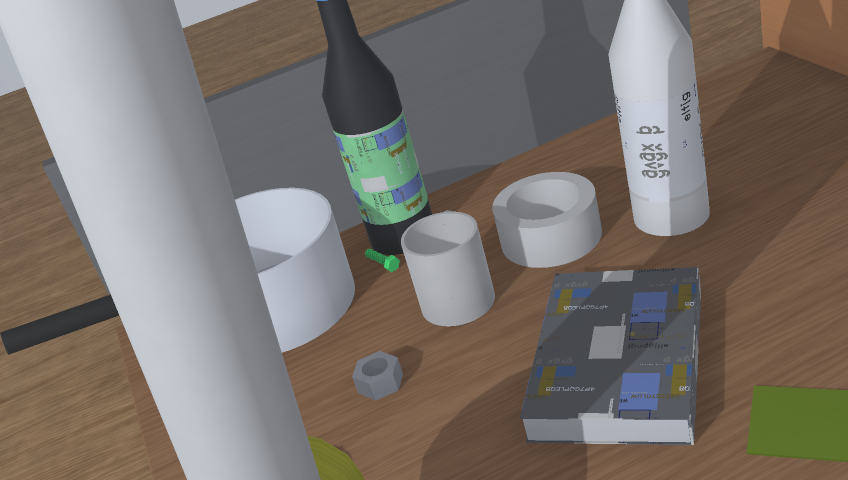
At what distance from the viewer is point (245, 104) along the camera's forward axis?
124.1 cm

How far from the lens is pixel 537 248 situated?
0.970 meters

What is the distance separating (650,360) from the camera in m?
0.791

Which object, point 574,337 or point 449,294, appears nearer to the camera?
point 574,337

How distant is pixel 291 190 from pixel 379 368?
0.249m

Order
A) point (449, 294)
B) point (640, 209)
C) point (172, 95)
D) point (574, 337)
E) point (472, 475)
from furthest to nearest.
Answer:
point (640, 209)
point (449, 294)
point (574, 337)
point (472, 475)
point (172, 95)

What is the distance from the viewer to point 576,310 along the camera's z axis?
867 mm

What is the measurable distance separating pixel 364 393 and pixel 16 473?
1.811 meters

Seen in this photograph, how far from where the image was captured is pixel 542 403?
780 mm

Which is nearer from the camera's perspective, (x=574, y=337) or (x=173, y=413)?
(x=173, y=413)

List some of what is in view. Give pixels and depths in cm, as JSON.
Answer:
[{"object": "book", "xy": [617, 359], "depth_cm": 80.1}, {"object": "bolt", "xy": [383, 259], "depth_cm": 104.5}]

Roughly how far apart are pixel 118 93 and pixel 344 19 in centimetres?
57.4

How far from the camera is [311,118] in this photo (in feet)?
4.210

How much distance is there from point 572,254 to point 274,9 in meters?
4.302

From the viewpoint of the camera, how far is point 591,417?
754 mm

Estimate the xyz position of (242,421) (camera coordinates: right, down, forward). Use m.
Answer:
(-0.093, 0.093, 0.501)

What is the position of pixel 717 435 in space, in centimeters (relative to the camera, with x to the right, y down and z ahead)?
(22.3, 14.9, 74.4)

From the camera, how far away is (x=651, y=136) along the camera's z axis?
917mm
